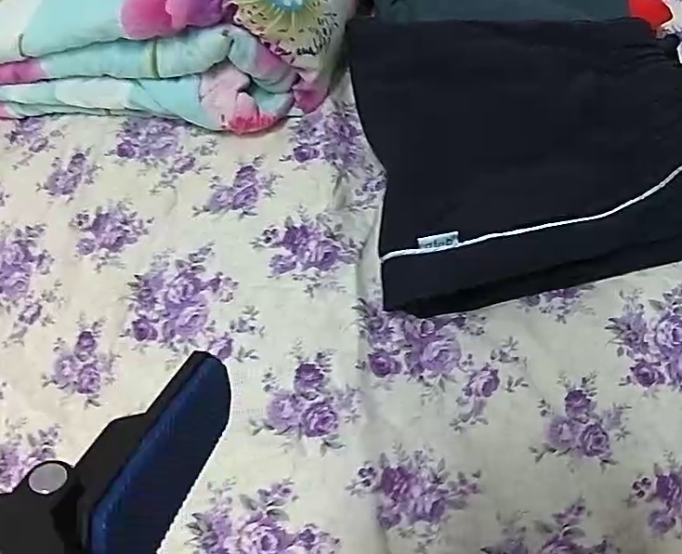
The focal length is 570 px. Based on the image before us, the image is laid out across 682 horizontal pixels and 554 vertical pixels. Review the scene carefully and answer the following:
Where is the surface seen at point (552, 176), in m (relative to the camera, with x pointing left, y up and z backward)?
(-0.138, 0.065, -0.353)

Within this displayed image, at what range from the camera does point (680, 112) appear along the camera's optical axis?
346 mm

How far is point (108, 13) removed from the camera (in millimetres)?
391

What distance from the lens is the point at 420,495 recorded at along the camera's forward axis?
0.294m

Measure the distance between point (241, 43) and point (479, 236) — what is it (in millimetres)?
214

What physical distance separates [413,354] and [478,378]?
0.136 feet

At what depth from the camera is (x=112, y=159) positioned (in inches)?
17.06

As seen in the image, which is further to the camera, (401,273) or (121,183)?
(121,183)

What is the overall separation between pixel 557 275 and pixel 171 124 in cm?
32.3

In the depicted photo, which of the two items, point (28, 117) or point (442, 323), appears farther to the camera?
point (28, 117)

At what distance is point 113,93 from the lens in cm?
44.0

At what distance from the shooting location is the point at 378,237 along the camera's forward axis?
1.116 feet

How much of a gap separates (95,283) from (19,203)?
12.3cm

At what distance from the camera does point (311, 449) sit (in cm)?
30.7

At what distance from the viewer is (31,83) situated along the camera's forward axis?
0.453m

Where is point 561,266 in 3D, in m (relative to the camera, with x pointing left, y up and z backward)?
(-0.135, 0.005, -0.335)

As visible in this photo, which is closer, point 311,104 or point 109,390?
point 109,390

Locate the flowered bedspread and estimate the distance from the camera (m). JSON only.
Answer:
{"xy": [299, 521], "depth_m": 0.286}
